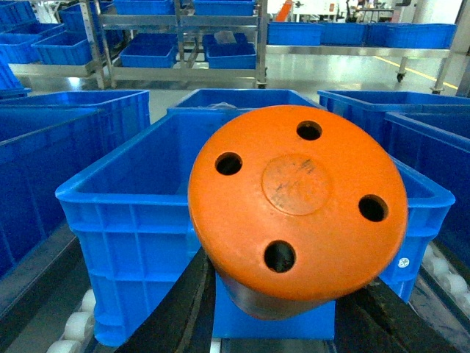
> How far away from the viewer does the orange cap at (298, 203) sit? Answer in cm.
I'd estimate 6.2 centimetres.
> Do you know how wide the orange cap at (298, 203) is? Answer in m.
Close to 0.046 metres.
